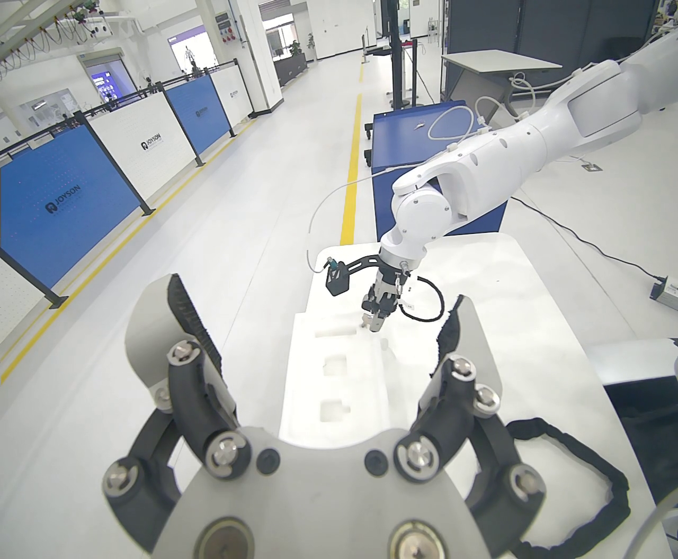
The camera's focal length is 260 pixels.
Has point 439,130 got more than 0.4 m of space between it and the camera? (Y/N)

Y

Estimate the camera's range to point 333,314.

Looks like 0.62 m.

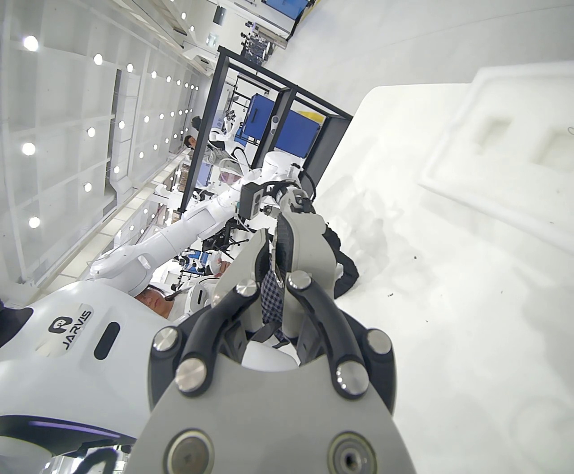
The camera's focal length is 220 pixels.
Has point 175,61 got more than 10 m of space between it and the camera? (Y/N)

N

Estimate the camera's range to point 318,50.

Looks like 3.01 m.

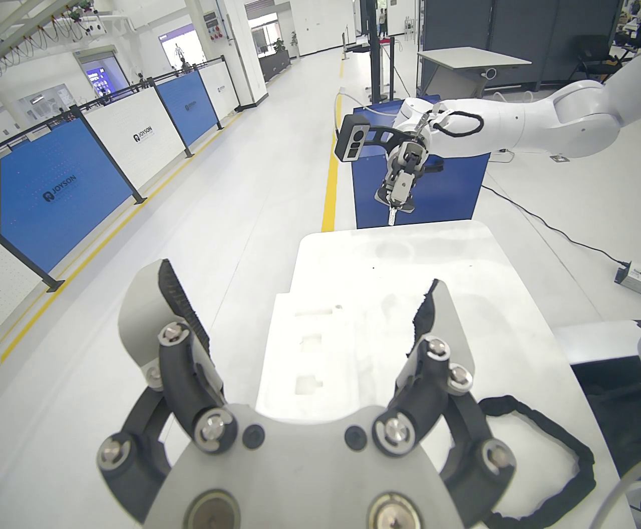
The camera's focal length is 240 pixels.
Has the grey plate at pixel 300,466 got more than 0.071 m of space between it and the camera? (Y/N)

N

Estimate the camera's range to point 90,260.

Looks like 2.29 m.

